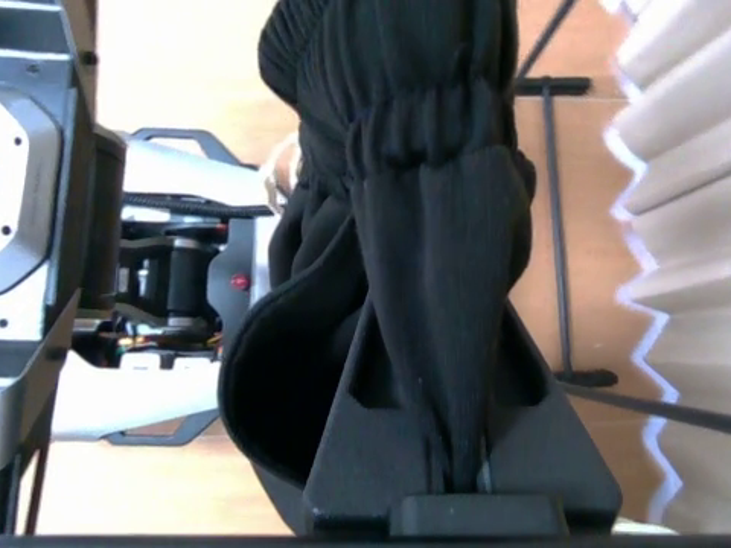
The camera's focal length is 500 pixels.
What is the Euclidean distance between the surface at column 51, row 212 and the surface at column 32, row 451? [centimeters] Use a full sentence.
Measured in 3D, the distance from the surface at column 51, row 212 to the surface at column 32, row 451 is 15.7cm.
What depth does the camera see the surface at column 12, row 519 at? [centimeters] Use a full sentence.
Relative to the camera, the surface at column 12, row 519 sits at a depth of 30.1cm.
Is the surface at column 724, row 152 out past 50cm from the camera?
yes
